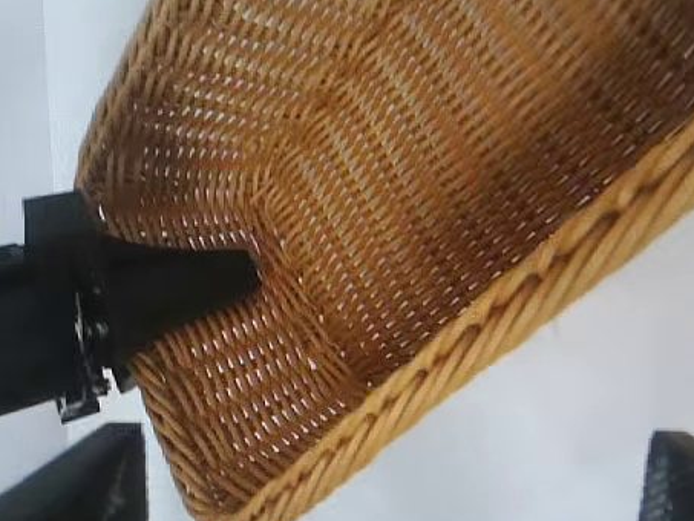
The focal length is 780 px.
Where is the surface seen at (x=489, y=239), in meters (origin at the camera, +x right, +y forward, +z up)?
(0.057, 0.316, 0.008)

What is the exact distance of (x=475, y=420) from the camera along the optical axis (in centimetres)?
34.1

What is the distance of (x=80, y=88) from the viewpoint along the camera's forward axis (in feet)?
2.390

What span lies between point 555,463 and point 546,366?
0.125ft

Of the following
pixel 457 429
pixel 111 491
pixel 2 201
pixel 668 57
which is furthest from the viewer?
pixel 2 201

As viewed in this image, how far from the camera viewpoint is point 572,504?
0.303 metres

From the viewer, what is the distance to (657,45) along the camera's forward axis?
26.3 cm

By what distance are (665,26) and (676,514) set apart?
0.200m

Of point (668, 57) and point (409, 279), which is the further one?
point (409, 279)

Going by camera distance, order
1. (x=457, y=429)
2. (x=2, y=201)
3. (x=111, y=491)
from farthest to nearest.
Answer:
(x=2, y=201) → (x=457, y=429) → (x=111, y=491)

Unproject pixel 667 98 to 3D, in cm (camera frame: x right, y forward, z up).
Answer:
(10.6, 26.1, 5.4)

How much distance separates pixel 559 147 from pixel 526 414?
0.354ft

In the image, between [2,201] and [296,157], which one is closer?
[296,157]

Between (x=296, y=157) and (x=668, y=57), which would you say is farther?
(x=296, y=157)

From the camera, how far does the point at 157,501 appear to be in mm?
635

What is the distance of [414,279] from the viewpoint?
1.145 feet

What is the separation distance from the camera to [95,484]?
0.104 meters

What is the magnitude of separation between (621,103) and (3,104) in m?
0.696

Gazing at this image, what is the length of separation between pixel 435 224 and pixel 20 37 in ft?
2.044

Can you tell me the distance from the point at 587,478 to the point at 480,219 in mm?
109

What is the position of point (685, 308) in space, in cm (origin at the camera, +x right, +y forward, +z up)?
(11.3, 25.9, -1.6)

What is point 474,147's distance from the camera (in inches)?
12.69

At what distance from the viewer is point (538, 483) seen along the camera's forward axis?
31.5 cm
